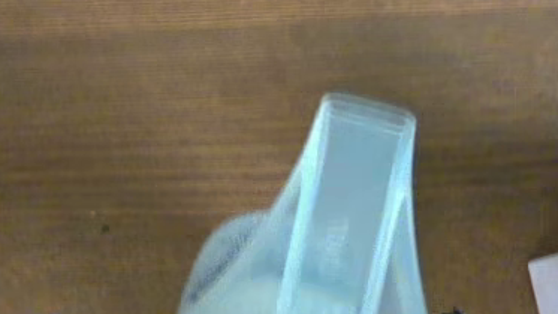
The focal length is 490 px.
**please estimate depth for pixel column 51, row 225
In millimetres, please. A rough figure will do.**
Roughly 225 mm.

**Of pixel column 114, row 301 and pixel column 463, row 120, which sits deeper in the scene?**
Pixel column 463, row 120.

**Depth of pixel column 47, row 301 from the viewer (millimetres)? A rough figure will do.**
Roughly 212 mm.

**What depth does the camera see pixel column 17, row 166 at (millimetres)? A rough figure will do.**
Roughly 234 mm.

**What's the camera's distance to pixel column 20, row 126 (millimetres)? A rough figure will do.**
Roughly 241 mm.

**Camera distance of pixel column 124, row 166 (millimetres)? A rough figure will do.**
Roughly 237 mm.

